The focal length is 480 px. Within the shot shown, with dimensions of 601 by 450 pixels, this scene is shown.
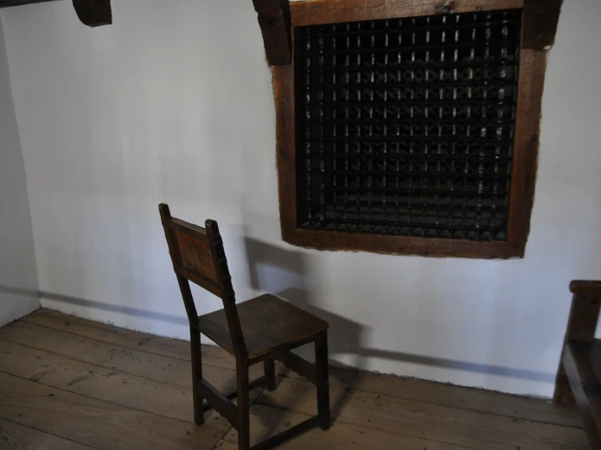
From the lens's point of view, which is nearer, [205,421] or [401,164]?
[205,421]

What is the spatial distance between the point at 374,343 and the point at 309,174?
0.89 metres

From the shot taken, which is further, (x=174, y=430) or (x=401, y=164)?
(x=401, y=164)

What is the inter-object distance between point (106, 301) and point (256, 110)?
155 cm

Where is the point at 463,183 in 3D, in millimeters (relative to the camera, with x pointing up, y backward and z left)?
(203, -2350, -798)

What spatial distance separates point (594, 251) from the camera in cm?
196

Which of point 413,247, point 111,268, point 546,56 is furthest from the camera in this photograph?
point 111,268

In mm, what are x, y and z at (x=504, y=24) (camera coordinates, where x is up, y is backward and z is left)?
(808, -1936, -822)

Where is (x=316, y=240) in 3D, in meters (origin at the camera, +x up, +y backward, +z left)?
(-0.08, -2.35, -0.08)

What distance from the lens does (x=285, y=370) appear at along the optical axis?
96.6 inches

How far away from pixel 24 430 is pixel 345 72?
211 centimetres

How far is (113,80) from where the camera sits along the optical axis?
2641 millimetres

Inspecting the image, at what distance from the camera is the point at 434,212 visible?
241 cm

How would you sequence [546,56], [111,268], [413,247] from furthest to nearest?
[111,268] → [413,247] → [546,56]

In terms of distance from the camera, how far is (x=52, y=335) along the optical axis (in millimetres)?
2883

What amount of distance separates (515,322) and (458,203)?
61 cm

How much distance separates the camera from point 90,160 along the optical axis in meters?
2.82

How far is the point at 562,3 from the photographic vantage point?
1810mm

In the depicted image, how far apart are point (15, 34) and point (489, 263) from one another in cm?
289

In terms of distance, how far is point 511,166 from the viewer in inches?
78.7

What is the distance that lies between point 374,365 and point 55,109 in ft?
7.55

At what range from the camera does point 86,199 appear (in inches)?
114

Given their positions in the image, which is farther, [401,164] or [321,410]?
[401,164]
